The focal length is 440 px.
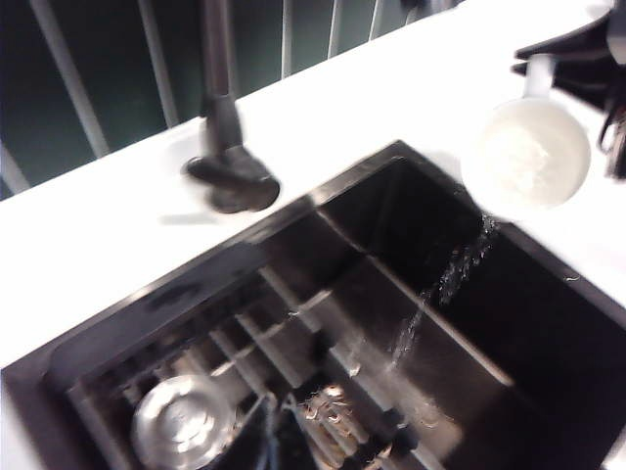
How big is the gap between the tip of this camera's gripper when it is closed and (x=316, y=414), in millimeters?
363

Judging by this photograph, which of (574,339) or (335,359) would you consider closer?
(335,359)

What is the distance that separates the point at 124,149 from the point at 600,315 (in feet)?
1.685

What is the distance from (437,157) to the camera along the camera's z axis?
0.574 m

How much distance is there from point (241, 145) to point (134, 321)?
0.187 meters

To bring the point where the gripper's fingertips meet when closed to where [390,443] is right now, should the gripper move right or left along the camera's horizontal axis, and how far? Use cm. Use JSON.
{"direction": "right", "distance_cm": 7.1}

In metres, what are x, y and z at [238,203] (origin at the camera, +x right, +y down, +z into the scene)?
(-0.090, -0.036, 0.481)

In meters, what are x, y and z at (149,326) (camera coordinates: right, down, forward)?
(-0.152, 0.080, 0.393)

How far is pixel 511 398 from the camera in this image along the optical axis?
593 mm

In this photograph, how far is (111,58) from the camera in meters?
0.380

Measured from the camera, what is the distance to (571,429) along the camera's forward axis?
0.489 meters

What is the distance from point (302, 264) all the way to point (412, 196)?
16.8cm

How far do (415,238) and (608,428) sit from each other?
0.983ft

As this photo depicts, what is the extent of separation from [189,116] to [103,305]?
216 mm

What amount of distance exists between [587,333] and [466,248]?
0.156 metres

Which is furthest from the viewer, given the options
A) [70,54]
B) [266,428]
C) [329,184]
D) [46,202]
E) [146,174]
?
[329,184]

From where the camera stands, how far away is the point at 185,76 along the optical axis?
451 millimetres

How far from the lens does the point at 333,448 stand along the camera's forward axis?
415 mm

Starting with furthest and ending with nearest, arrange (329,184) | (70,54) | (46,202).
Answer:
(329,184)
(46,202)
(70,54)

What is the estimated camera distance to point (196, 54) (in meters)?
0.442

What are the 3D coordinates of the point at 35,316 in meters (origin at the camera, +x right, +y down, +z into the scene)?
(-0.252, 0.071, 0.393)

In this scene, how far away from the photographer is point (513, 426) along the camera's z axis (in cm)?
57.1

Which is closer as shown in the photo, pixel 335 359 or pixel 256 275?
pixel 335 359

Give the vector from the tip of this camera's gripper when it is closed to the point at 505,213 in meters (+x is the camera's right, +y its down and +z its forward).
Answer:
(0.148, -0.055, 0.242)

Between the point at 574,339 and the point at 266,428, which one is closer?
the point at 266,428

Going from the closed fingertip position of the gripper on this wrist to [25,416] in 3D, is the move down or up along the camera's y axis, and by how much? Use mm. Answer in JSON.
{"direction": "down", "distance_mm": 101}

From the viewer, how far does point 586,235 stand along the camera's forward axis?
1.700ft
